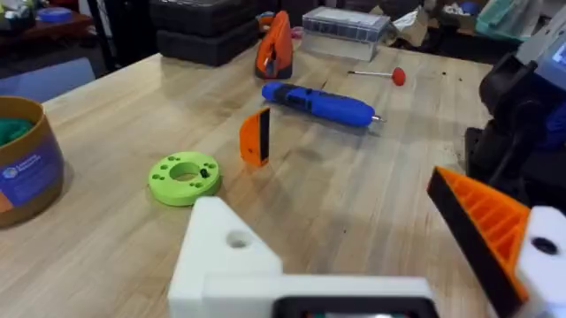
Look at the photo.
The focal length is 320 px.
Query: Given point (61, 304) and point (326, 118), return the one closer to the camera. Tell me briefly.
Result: The closer one is point (61, 304).
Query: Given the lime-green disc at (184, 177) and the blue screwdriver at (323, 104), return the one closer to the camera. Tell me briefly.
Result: The closer one is the lime-green disc.
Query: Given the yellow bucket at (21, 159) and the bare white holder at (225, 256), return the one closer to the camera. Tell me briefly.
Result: The closer one is the bare white holder.
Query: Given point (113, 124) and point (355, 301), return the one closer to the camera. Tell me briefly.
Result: The closer one is point (355, 301).
